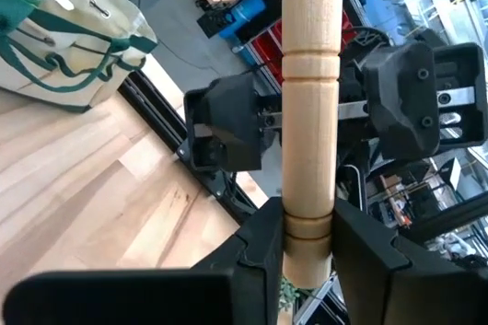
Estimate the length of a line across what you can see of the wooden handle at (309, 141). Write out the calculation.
Real size ≈ 1.7 cm
Edge pixels: (282, 141), (336, 141)
Size in the image = 336 - 282 = 54 px
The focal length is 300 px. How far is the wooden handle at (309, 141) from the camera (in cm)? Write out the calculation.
Depth = focal length · real size / size in the image = 300 · 1.7 / 54 = 9.4 cm
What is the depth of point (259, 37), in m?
4.090
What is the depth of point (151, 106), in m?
0.553
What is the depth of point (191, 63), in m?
2.863
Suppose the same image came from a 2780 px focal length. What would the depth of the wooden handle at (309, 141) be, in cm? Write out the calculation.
Depth = focal length · real size / size in the image = 2780 · 1.7 / 54 = 87.5 cm
